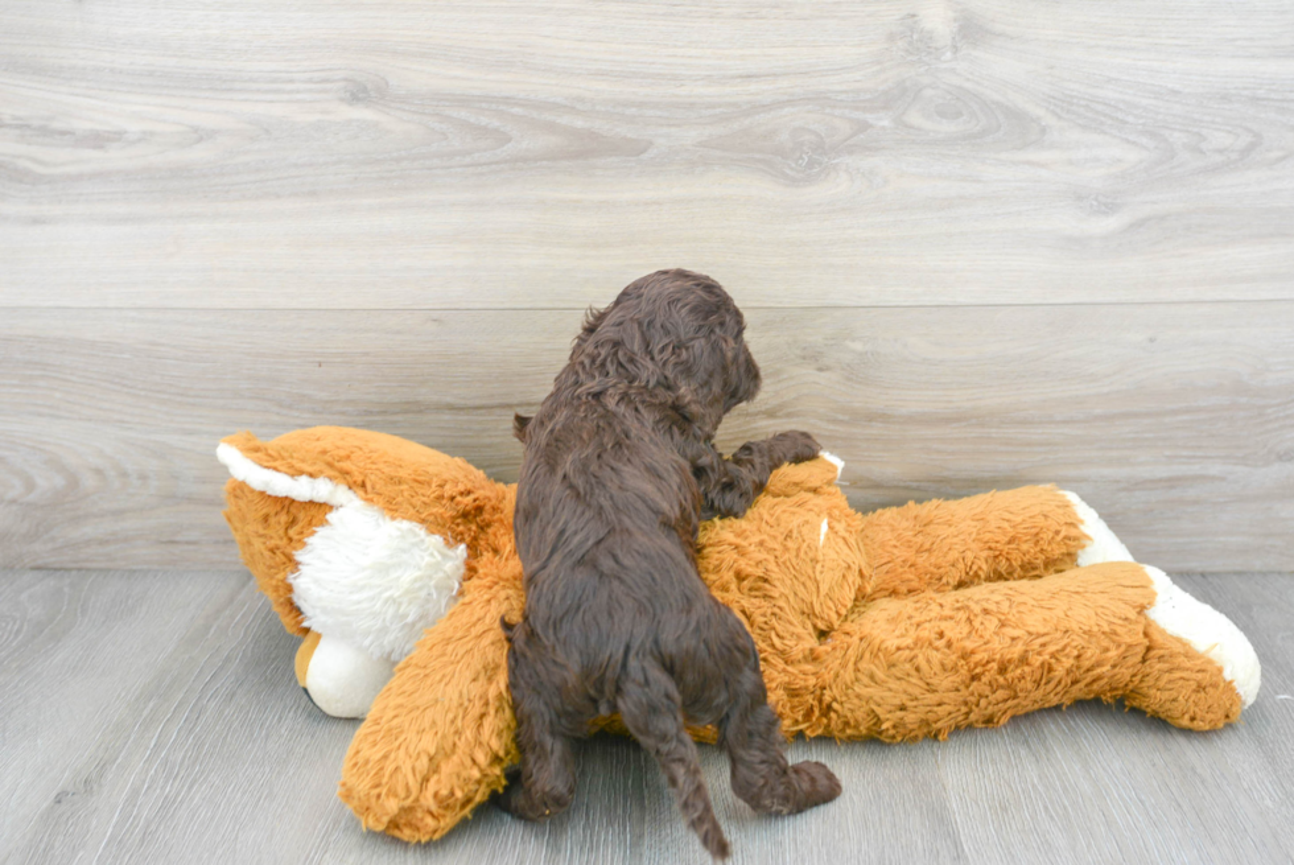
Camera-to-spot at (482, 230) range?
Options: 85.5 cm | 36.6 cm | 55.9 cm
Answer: 85.5 cm
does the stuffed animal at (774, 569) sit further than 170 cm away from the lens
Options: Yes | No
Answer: No
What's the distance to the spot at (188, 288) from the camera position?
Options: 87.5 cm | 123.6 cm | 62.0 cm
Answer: 87.5 cm
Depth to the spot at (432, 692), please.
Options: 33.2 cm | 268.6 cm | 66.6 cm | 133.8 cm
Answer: 66.6 cm
